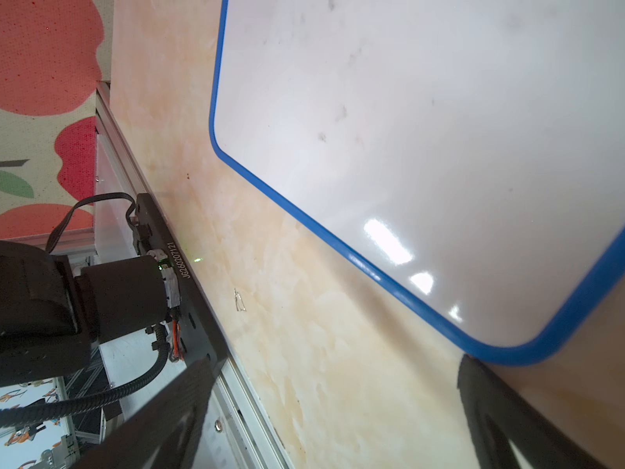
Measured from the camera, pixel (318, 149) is 13cm away.
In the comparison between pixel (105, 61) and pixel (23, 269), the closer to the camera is pixel (23, 269).
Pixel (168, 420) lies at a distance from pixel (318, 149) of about 11cm.
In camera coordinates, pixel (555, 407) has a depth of 8cm.
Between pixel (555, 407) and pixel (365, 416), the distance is 8cm.
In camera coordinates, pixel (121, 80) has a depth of 31cm.
